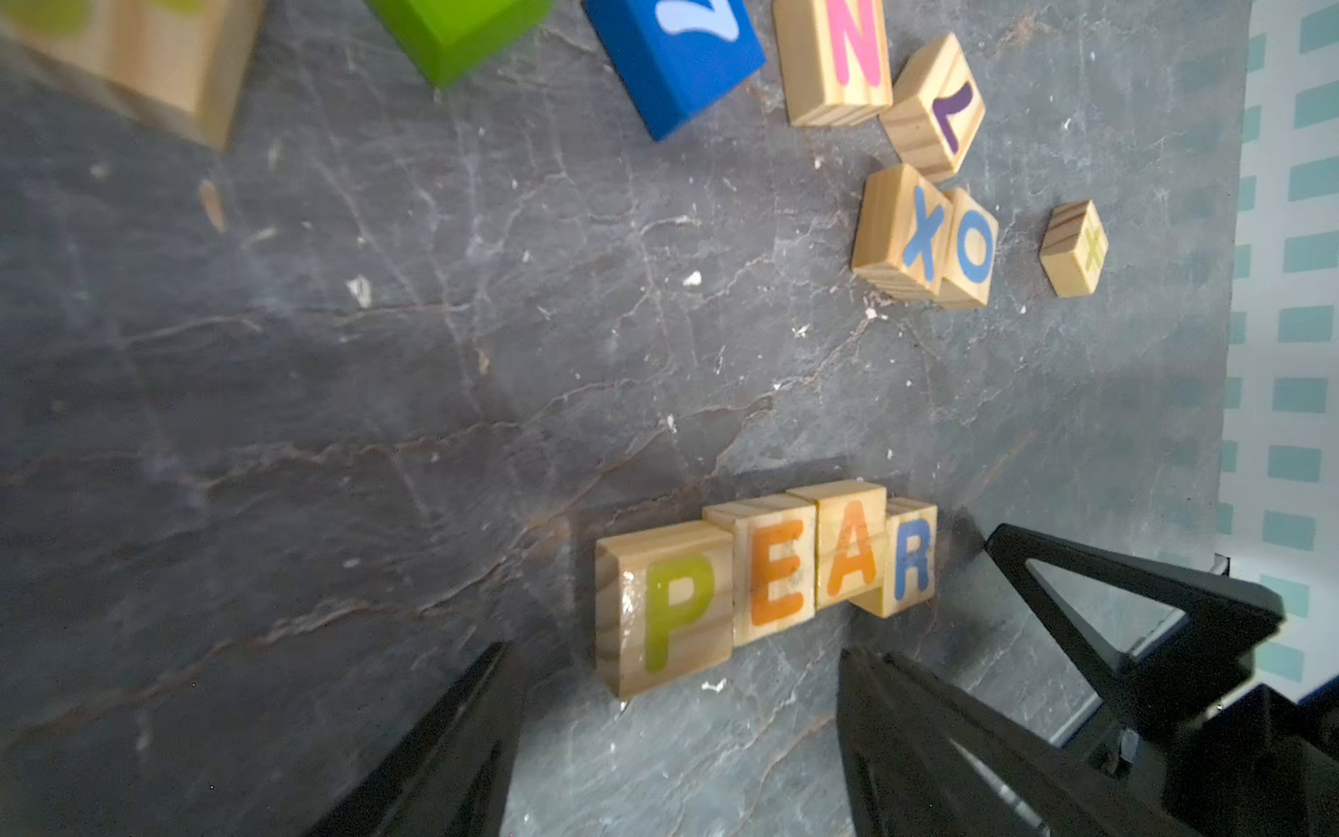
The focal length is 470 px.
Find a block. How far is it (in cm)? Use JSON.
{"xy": [830, 33], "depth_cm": 12.1}
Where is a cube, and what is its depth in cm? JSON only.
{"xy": [932, 120], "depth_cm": 14.6}
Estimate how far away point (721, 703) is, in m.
0.132
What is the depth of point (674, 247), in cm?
11.6
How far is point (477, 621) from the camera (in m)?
0.096
